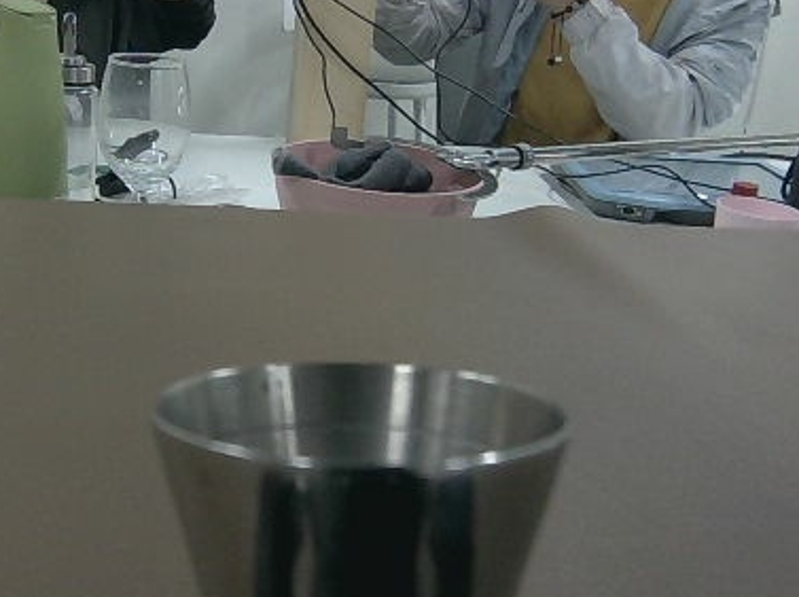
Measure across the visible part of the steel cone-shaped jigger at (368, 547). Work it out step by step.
Physical size ≈ 6.5 cm
Edge pixels: (189, 547), (528, 547)
Size in the image = 528 - 189 = 339 px
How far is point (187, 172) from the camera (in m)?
1.195
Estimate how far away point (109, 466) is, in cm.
38.9
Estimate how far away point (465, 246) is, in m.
0.685
